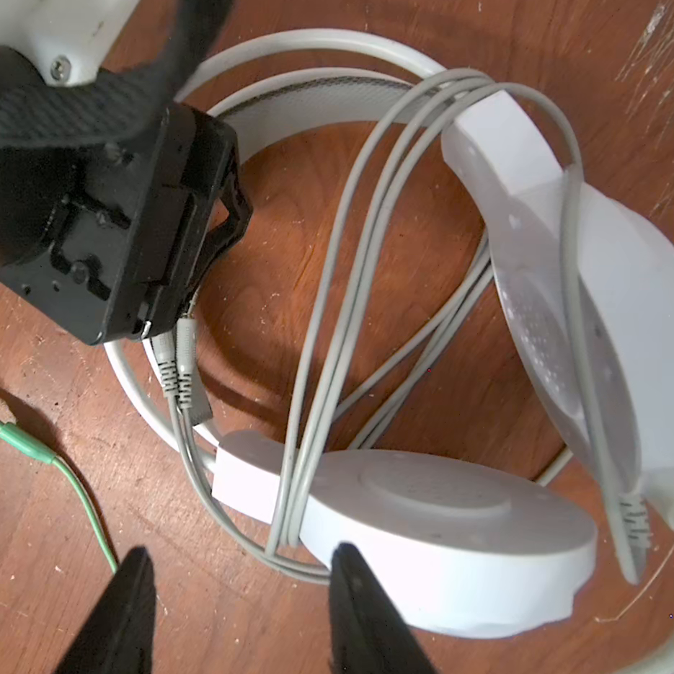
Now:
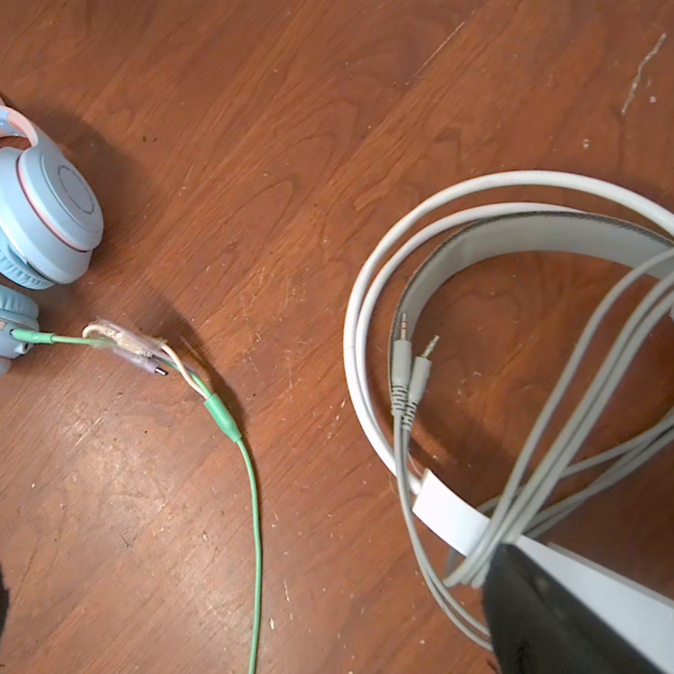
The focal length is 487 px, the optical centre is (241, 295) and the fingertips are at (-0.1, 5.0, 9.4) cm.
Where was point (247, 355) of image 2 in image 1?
[35, 363]
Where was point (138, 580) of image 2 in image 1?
[7, 635]
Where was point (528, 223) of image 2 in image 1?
[267, 108]
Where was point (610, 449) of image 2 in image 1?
[421, 328]
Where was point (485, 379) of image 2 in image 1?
[285, 298]
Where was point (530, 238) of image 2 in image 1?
[280, 123]
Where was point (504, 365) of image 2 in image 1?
[300, 275]
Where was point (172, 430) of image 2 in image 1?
out of view
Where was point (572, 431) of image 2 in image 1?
[335, 362]
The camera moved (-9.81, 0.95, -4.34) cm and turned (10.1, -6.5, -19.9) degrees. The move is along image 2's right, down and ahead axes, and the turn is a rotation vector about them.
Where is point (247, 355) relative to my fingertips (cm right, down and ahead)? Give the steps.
In image 1: (35, 363)
Lens distortion: small
Without the rotation = (35, 363) rotated by (-10.1, 6.5, 19.9) degrees = (67, 382)
Parallax in x = 67 − 247 = -180 px
Pixels from centre = 67 − 241 = -174 px
Depth = (focal length × move right − pixels from centre × move ahead) ÷ parallax = (487 × (-9.81) − (-174) × (-4.34)) ÷ (-180) = (-4777.47 − 755.16) ÷ (-180) = -5532.63 ÷ (-180) = 30.7 cm
Right of the camera ≈ 0.4 cm
Down from the camera ≈ 3.6 cm
Offset = (right, down, depth) − fingertips = (0.4, 3.6, 30.7) − (-0.1, 5.0, 9.4) = (0.5, -1.4, 21.3) cm
Would closing now pinch that exact spot? no
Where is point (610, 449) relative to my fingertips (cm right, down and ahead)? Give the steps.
In image 1: (421, 328)
Lens distortion: small
Without the rotation = (421, 328) rotated by (-10.1, 6.5, 19.9) degrees = (455, 494)
Parallax in x = 455 − 610 = -155 px
Pixels from centre = 455 − 241 = 214 px
Depth = (focal length × move right − pixels from centre × move ahead) ÷ parallax = (487 × (-9.81) − 214 × (-4.34)) ÷ (-155) = (-4777.47 − (-928.76)) ÷ (-155) = -3848.71 ÷ (-155) = 24.8 cm
Right of the camera ≈ 18.9 cm
Down from the camera ≈ 7.4 cm
Offset = (right, down, depth) − fingertips = (18.9, 7.4, 24.8) − (-0.1, 5.0, 9.4) = (19.0, 2.4, 15.4) cm
Would closing now pinch that exact spot? no
